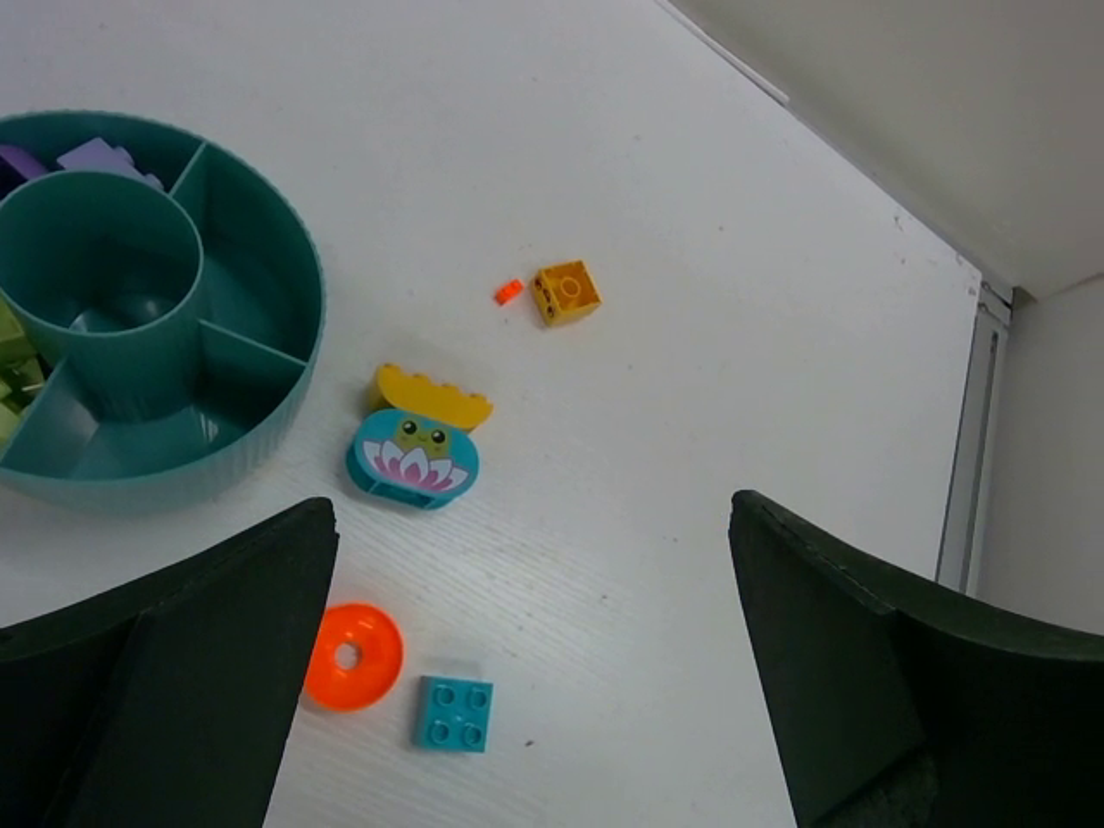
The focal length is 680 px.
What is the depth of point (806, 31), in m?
0.575
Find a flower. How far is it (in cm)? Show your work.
Pixel: (411, 470)
Edges: (362, 447), (460, 485)
Size in the image = √((460 - 362)² + (485 - 447)²) = 105 px
Actual size ≈ 5.1 cm
Distance from the camera = focal length × actual size / size in the image = 680 × 5.1 / 105 = 33.0 cm
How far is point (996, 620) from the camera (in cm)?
7.7
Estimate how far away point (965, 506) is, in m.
0.553
